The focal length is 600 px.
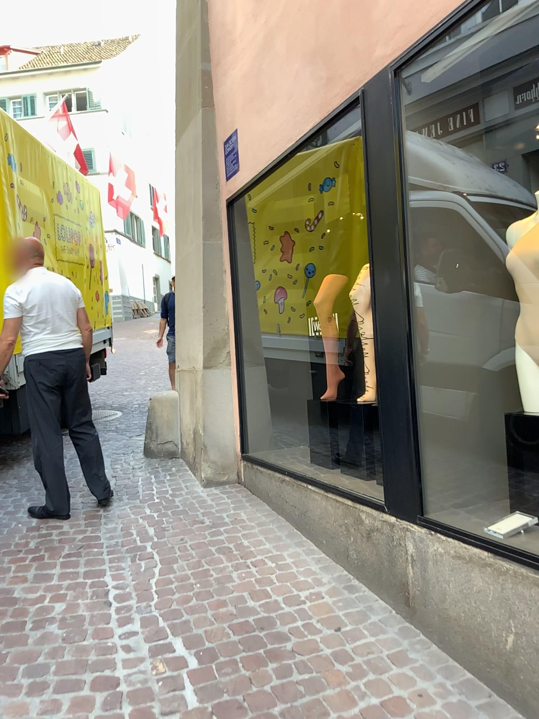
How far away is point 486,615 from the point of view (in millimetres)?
2025

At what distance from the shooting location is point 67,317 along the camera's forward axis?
362cm

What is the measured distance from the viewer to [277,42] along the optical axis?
3.27 metres

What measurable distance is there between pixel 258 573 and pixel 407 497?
897 millimetres

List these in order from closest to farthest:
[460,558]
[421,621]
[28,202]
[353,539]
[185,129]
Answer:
[460,558] < [421,621] < [353,539] < [185,129] < [28,202]

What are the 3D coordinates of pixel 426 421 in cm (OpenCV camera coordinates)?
(63, 26, 240)

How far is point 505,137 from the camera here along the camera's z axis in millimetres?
2539

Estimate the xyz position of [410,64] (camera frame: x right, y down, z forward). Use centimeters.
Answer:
(54, -114, 233)

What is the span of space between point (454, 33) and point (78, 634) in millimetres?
2670

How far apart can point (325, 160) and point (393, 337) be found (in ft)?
5.08

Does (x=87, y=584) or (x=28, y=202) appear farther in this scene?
(x=28, y=202)

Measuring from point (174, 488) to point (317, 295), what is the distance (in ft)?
5.42

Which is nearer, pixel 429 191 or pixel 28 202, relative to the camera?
pixel 429 191

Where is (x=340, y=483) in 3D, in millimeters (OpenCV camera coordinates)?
(347, 631, 3006)

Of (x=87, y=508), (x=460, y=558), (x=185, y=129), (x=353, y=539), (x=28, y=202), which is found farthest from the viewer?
(x=28, y=202)

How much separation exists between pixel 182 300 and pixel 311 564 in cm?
230

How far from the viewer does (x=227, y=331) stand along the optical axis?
13.8 feet

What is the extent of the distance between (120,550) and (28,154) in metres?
3.41

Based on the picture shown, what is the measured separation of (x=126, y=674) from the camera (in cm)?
214

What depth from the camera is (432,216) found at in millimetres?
2441

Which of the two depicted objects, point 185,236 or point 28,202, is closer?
point 185,236

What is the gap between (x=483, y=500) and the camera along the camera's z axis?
2.47 meters

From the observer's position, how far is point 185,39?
4.39 meters
